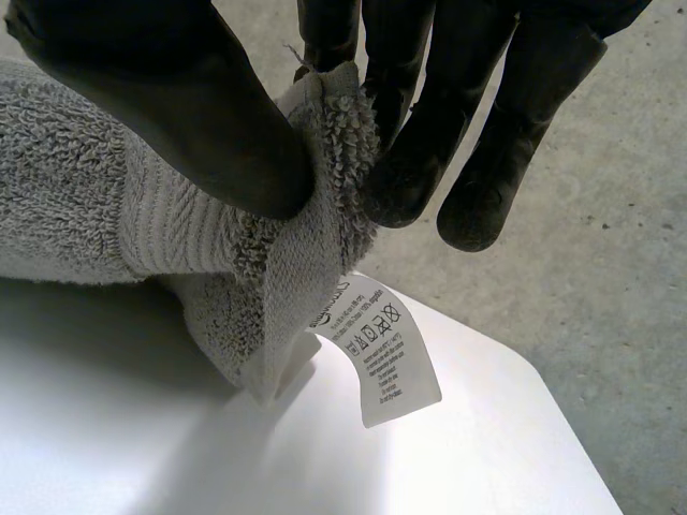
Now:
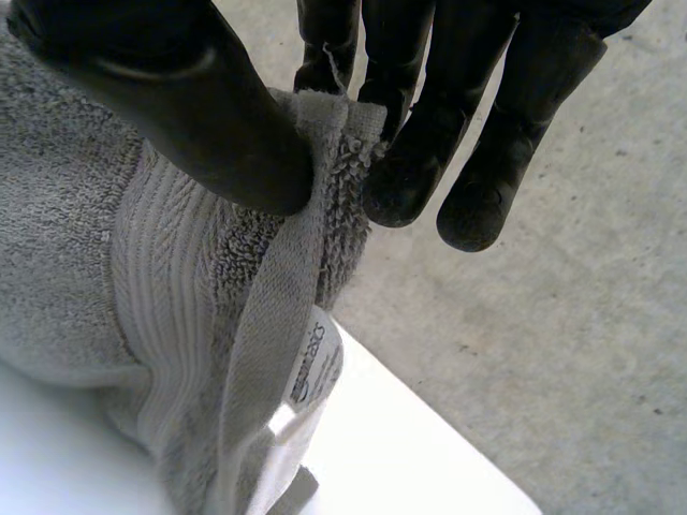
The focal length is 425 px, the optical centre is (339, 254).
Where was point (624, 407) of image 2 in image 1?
[575, 231]
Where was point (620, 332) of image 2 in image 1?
[561, 157]
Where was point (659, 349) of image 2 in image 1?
[598, 164]
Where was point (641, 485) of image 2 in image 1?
[600, 300]
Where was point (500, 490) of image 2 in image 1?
[481, 344]
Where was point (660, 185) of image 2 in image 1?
out of view
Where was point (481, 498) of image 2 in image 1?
[468, 352]
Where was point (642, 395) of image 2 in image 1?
[590, 214]
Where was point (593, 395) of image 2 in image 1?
[546, 228]
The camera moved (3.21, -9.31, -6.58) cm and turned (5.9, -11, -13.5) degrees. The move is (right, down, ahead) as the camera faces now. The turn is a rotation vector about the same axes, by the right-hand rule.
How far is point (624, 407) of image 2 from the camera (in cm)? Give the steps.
Match in image 1: (575, 231)
Lens distortion: small
Corrected for the turn = (575, 231) rotated by (-5.9, 11, 13.5) degrees = (691, 349)
Disparity in x = 691 − 624 = 67 px
Pixels from centre = 691 − 339 = 352 px
Depth = (focal length × move right − pixels from centre × move ahead) / disparity = (425 × 3.21 − 352 × (-6.58)) / 67 = (1364.25 − (-2316.16)) / 67 = 3680.41 / 67 = 54.9 cm
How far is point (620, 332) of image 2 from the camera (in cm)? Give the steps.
Match in image 1: (561, 157)
Lens distortion: small
Corrected for the turn = (561, 157) rotated by (-5.9, 11, 13.5) degrees = (688, 263)
Disparity in y = 263 − 332 = -69 px
Pixels from centre = 263 − 254 = 9 px
Depth = (focal length × move down − pixels from centre × move ahead) / disparity = (425 × (-9.31) − 9 × (-6.58)) / (-69) = (-3956.75 − (-59.22)) / (-69) = -3897.53 / (-69) = 56.5 cm
